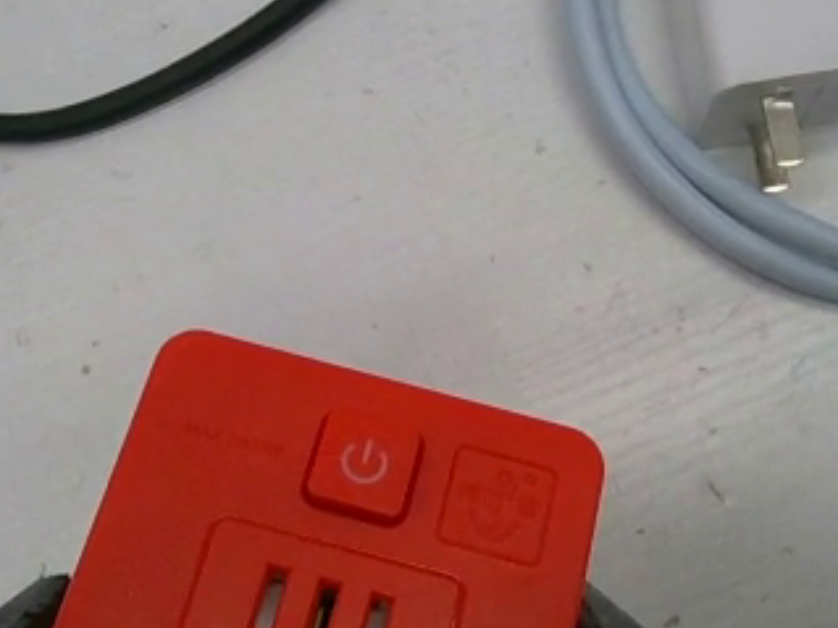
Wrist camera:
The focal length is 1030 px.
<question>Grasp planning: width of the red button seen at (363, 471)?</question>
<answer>1.2 centimeters</answer>
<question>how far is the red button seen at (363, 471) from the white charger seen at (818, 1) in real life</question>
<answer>15.8 centimeters</answer>
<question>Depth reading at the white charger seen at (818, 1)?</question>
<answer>20.8 centimeters</answer>
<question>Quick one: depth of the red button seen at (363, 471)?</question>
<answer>11.9 centimeters</answer>
